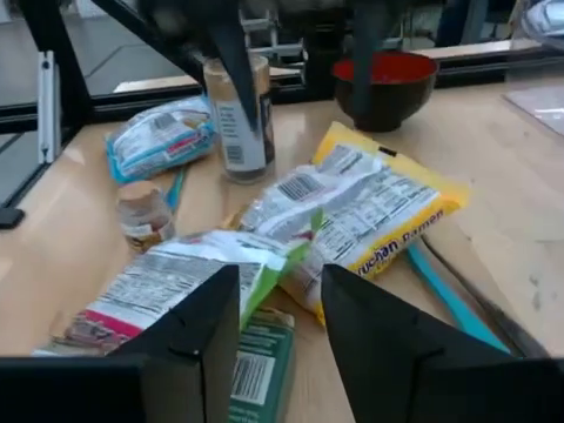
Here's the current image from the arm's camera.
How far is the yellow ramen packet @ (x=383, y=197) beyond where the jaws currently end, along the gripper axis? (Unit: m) Measured along the approach axis, the fingertips are short of the yellow ramen packet @ (x=383, y=197) by 0.150 metres.
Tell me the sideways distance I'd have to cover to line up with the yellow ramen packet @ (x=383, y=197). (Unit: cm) Lining my fingers up with the yellow ramen packet @ (x=383, y=197) takes a sideways move of 8.5 centimetres right.
